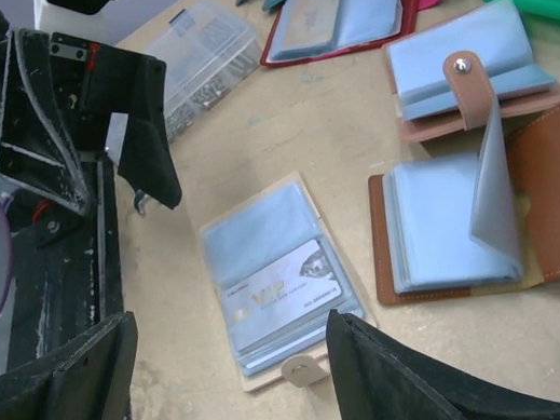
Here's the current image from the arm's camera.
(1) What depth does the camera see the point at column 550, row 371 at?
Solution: ~26.6 centimeters
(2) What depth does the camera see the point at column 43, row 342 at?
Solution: ~44.1 centimeters
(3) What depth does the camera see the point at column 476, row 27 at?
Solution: ~38.4 centimeters
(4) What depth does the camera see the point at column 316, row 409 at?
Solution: ~30.7 centimeters
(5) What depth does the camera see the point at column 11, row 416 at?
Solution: ~6.2 centimeters
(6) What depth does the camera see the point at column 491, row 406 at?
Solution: ~6.8 centimeters
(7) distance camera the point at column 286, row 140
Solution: ~44.8 centimeters
